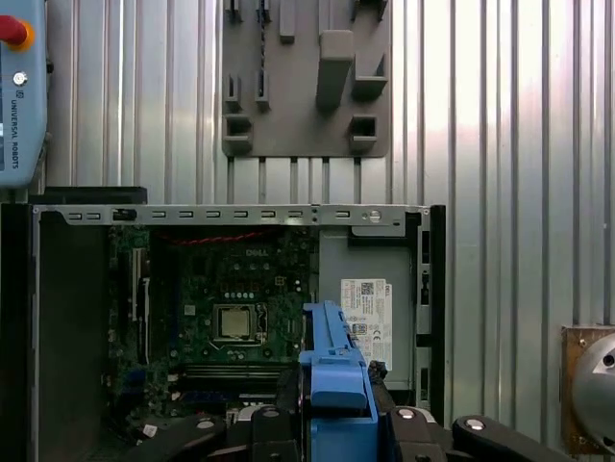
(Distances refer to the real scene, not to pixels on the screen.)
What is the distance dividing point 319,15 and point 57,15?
0.332 m

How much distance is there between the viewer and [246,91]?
468 millimetres

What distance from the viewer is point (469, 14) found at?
0.475 metres

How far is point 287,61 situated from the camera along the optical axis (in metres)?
0.468

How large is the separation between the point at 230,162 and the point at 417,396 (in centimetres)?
33.8

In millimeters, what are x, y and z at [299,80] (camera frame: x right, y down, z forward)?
(-10, -191, 468)

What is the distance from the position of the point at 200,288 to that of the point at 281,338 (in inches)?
4.53

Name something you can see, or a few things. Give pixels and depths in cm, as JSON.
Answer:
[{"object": "pendant", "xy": [19, 91], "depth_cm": 43.6}]

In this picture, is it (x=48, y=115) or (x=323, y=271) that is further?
(x=48, y=115)

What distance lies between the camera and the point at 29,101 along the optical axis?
0.435 m

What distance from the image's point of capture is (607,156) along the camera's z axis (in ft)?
1.548

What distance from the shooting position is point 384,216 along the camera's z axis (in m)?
0.305

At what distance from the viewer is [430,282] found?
1.008 feet

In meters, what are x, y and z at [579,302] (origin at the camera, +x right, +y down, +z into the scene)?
(0.341, 0.084, 0.470)

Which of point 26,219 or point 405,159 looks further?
point 405,159

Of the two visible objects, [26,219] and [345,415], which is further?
[26,219]

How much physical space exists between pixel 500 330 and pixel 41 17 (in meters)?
0.665

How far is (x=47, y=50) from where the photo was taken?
0.477 meters
